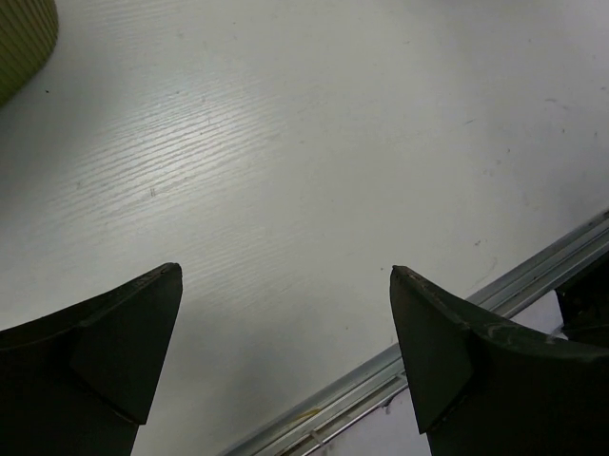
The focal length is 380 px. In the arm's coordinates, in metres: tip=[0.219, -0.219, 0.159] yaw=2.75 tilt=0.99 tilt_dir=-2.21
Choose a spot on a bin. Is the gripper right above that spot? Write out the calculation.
Bin: at (21, 38)
Going straight down, the gripper lands at: (224, 263)
Error right in the image ≈ -0.124 m
Error up in the image ≈ 0.130 m
Image right, in the arm's axes = (cos(yaw), sin(yaw)) = (cos(2.75), sin(2.75)) = (-0.924, 0.382)
Image up, in the arm's axes = (-sin(yaw), cos(yaw)) = (-0.382, -0.924)
Move = error right × image right + error up × image up = -0.124 × (-0.924, 0.382) + 0.130 × (-0.382, -0.924) = (0.065, -0.167) m
Goal = tip + move = (0.219, -0.219) + (0.065, -0.167) = (0.284, -0.386) m
Distance to move = √(0.065² + (-0.167)²) = 0.179 m
Lined up (within 0.02 m)? 0.179 ≥ 0.02, so no
